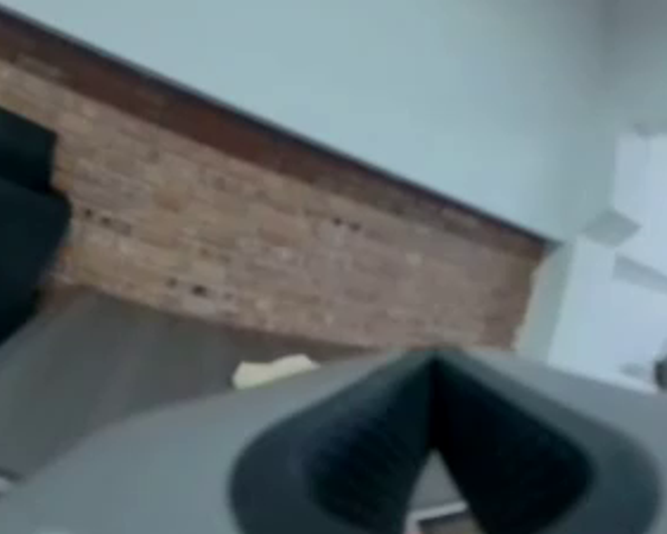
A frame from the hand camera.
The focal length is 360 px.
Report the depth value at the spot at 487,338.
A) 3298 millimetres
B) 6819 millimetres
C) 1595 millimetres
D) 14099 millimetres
C

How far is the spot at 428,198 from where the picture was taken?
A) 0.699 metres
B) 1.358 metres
B

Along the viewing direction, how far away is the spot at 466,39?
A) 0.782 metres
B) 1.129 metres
B

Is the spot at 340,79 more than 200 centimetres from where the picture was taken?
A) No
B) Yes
A

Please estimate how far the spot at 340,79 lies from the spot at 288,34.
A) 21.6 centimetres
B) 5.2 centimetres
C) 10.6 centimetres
A

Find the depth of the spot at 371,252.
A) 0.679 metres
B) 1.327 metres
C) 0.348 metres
B

